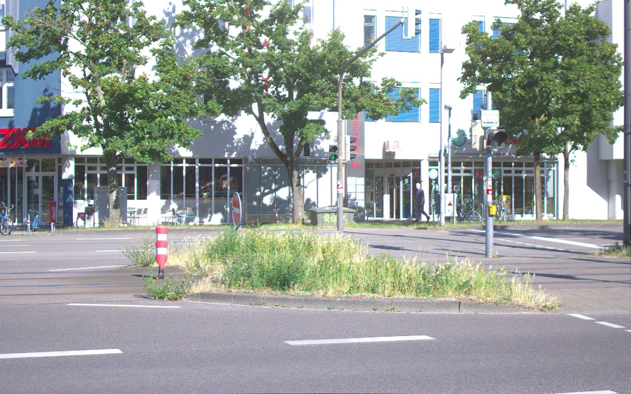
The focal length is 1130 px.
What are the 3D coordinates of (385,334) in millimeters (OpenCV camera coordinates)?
(722, 1400, 11190)

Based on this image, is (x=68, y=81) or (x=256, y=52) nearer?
(x=68, y=81)

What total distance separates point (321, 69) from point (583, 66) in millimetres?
10128

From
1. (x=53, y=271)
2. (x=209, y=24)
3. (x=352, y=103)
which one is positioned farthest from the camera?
(x=209, y=24)

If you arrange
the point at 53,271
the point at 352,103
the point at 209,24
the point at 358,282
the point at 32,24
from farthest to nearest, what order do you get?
the point at 209,24 → the point at 352,103 → the point at 32,24 → the point at 53,271 → the point at 358,282

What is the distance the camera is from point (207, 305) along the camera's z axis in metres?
13.5

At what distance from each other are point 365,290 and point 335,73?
3286 cm

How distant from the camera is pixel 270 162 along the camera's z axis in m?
50.6

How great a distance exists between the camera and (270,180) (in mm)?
50504

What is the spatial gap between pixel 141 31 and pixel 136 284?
24.3 m

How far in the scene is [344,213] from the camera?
44.8m

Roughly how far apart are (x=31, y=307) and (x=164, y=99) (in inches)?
934

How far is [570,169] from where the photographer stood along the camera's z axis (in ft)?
182

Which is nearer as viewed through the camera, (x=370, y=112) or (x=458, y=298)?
(x=458, y=298)

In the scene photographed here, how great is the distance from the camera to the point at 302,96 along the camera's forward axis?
1790 inches

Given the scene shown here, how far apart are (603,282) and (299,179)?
29.5 metres

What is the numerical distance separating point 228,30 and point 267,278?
32620 mm

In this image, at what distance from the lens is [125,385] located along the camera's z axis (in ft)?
27.5

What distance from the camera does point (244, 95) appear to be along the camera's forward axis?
44.3 m

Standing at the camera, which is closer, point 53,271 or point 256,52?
point 53,271

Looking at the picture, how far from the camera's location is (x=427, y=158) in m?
53.5

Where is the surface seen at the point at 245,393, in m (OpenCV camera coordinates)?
(-0.48, 1.42, 8.03)

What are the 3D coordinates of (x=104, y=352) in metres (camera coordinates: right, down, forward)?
(-1.87, 1.41, 10.06)
